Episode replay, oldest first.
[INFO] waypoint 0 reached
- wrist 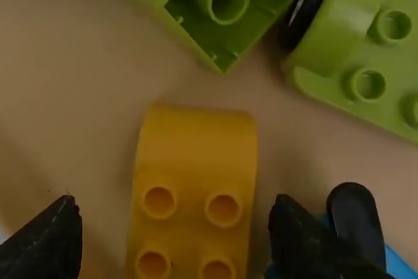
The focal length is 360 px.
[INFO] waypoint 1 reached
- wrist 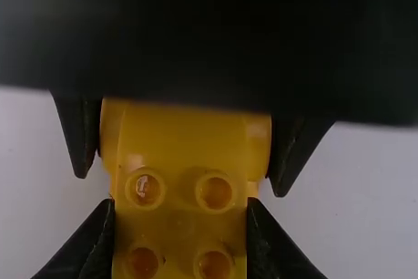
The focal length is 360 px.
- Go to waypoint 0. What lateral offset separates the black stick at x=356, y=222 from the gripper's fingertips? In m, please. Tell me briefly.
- It comes to 0.045 meters to the right.
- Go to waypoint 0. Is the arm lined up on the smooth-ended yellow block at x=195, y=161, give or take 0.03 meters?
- Yes.
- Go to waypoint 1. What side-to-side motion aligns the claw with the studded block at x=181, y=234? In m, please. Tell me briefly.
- About 0.002 meters to the right.
